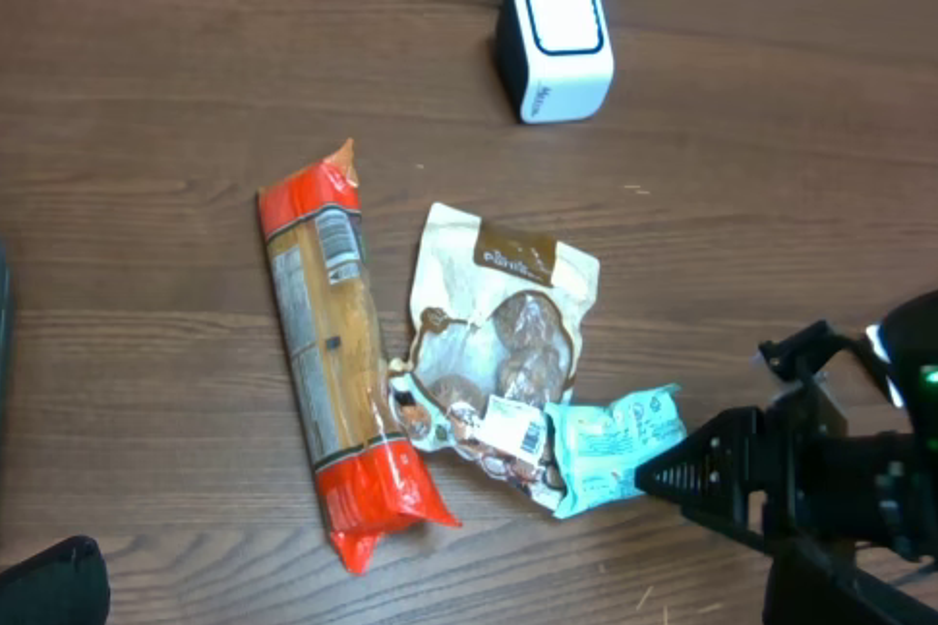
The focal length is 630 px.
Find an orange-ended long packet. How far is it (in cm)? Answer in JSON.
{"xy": [374, 480], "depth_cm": 38.9}
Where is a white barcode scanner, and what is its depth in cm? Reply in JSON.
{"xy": [554, 47], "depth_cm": 56.1}
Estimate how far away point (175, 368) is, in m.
0.445
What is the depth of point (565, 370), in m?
0.487
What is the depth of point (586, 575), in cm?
44.3
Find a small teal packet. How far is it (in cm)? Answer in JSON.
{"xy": [610, 436], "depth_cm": 45.8}
